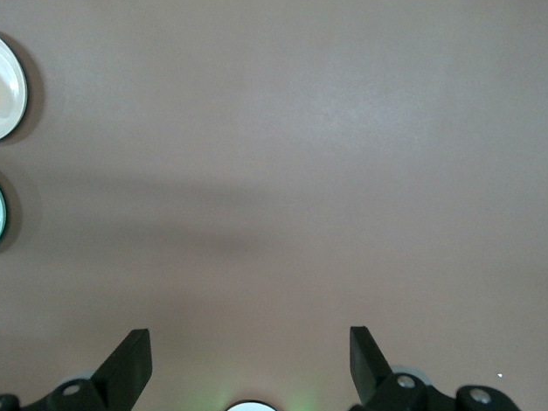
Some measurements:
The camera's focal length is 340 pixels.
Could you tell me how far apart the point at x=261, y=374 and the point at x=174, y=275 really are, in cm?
Straight line: 26.8 centimeters.
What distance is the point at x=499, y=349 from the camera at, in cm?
64.3 centimeters, roughly.
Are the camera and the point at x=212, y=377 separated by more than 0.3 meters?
Yes.
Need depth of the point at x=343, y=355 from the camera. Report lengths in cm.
65.9 centimeters from the camera.
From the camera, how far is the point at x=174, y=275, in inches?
Roughly 25.3 inches from the viewpoint.
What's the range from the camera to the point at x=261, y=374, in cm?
About 67.5 centimeters.
